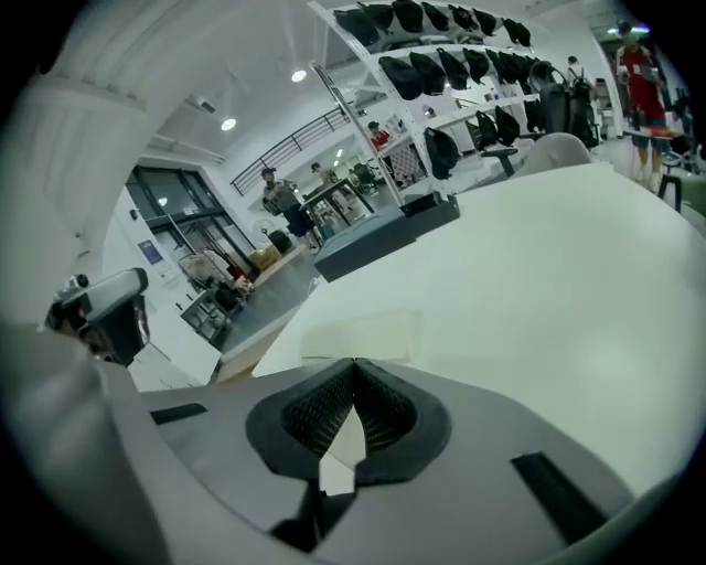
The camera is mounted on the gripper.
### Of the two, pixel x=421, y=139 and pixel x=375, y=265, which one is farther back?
pixel x=421, y=139

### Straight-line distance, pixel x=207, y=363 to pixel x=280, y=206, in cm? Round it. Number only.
245

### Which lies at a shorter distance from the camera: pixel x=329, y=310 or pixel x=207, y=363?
pixel x=329, y=310

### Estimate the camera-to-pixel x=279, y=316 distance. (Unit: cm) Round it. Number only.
178

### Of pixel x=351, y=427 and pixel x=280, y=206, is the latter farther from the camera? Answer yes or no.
Yes.

